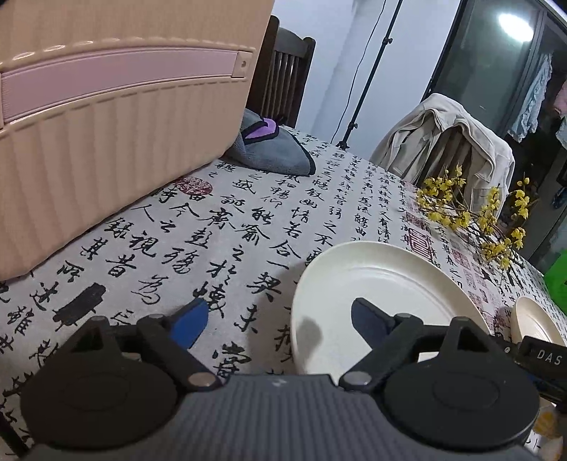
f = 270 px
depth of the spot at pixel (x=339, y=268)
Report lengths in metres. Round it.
0.21 metres
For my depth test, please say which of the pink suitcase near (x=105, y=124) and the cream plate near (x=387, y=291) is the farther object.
The cream plate
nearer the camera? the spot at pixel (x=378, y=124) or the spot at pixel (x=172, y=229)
The spot at pixel (x=172, y=229)
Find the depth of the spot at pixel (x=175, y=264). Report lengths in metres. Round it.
0.18 metres
